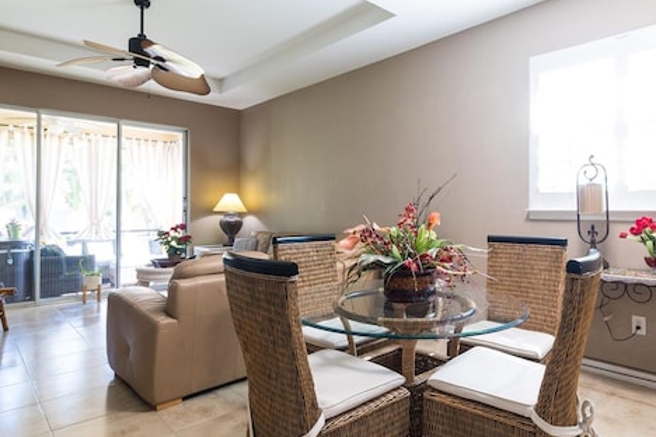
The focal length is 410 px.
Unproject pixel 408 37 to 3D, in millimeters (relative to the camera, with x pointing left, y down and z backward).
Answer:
(-747, -1653, -3674)

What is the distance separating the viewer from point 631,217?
98.0 inches

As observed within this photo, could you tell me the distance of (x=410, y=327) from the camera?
58.4 inches

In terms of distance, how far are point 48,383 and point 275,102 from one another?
4.28 metres

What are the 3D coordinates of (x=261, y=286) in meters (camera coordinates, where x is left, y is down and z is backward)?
(0.19, 0.20, -1.23)

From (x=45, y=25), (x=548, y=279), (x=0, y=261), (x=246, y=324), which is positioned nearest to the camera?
(x=246, y=324)

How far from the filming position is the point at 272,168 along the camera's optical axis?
6.13m

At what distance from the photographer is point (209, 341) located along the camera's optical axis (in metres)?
2.60

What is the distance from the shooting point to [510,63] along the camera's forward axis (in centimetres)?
312

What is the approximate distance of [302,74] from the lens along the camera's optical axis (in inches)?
193

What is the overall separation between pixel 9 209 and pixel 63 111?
1316mm

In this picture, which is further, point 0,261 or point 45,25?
point 0,261

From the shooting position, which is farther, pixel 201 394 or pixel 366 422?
pixel 201 394

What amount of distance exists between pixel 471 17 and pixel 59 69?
4.63 metres

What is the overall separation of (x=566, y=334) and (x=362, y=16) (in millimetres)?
3264

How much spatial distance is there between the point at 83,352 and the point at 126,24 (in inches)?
117

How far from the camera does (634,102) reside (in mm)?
2481

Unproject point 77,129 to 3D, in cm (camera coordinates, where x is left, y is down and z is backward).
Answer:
(317, -114, -567)

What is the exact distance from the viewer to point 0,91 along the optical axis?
5.07 m

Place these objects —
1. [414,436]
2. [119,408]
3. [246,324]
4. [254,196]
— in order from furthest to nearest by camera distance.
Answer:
[254,196] → [119,408] → [414,436] → [246,324]

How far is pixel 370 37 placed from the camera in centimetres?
372

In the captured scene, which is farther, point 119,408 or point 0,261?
point 0,261

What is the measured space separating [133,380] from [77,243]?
3682mm
